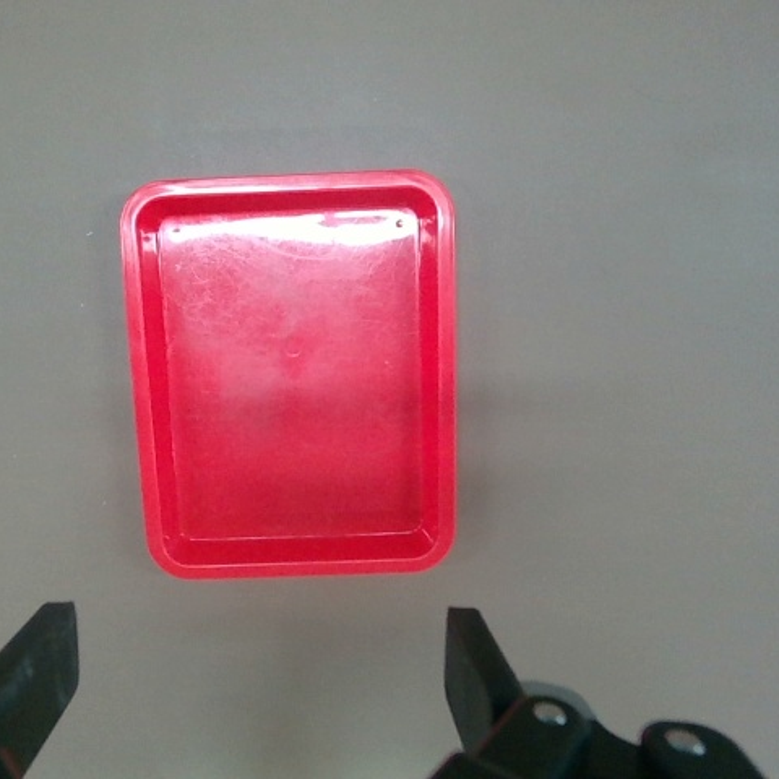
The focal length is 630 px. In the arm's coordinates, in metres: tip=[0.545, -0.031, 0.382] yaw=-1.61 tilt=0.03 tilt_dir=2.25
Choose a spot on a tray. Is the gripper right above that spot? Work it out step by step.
Tray: at (292, 374)
Going straight down, the gripper lands at: (301, 401)
Error right in the picture ≈ -0.007 m
Error up in the picture ≈ 0.024 m
Picture right, in the arm's axes = (cos(yaw), sin(yaw)) = (cos(-1.61), sin(-1.61)) = (-0.039, -0.999)
Picture up, in the arm's axes = (-sin(yaw), cos(yaw)) = (0.999, -0.039)
Move = error right · picture right + error up · picture up = -0.007 · (-0.039, -0.999) + 0.024 · (0.999, -0.039) = (0.024, 0.006) m
Target = tip + move = (0.545, -0.031) + (0.024, 0.006) = (0.569, -0.025) m
Distance to move = √(0.024² + 0.006²) = 0.025 m
Lined up (within 0.02 m)? 0.025 ≥ 0.02, so no
